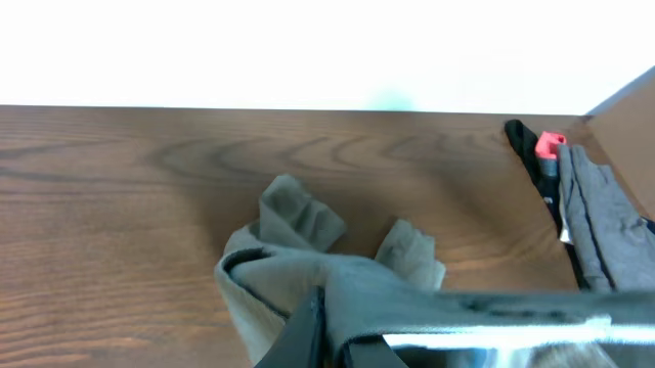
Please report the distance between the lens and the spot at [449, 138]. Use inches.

Estimated at 28.4 in.

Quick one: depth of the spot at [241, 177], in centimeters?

Around 52.1 cm.

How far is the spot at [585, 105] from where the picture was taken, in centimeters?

About 89.9 cm.

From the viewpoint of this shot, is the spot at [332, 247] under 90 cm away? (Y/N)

Y.

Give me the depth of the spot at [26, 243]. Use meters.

Somewhere near 0.392 m.

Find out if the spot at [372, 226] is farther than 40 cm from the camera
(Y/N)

Y.

